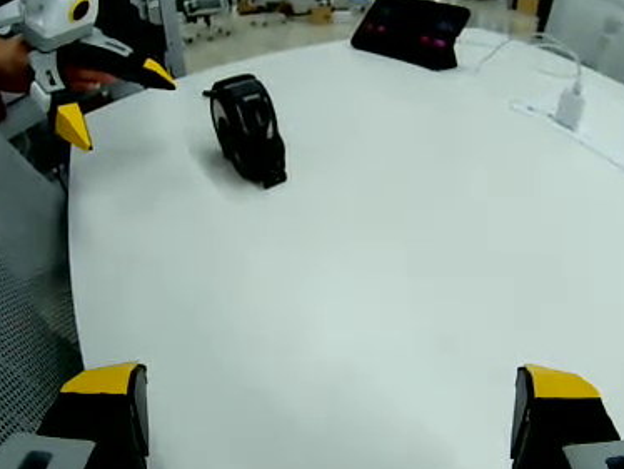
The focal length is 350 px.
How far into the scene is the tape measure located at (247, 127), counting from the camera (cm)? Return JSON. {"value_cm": 29.7}
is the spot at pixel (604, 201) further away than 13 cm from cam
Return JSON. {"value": true}
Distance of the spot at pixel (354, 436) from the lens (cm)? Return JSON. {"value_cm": 15.5}
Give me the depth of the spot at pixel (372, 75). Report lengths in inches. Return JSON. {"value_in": 20.8}
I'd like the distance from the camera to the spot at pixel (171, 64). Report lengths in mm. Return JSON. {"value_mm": 1004}
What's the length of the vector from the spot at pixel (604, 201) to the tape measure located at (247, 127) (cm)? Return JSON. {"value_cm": 35.9}
